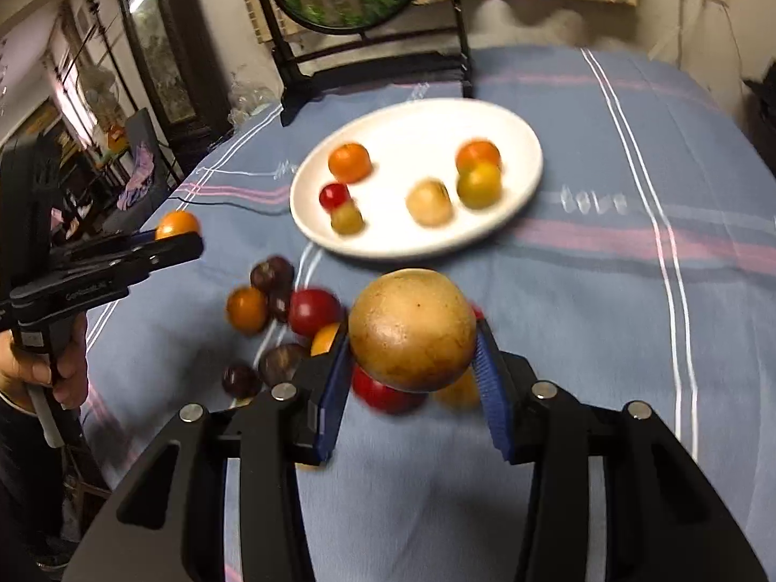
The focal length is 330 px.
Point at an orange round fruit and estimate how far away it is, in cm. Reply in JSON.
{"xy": [350, 165], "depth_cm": 33.4}
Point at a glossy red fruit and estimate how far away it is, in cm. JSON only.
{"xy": [314, 307], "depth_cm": 21.7}
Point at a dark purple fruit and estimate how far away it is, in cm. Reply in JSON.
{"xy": [240, 380], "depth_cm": 19.7}
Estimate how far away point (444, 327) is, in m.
0.098
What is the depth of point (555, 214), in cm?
26.7
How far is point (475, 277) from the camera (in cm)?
24.4
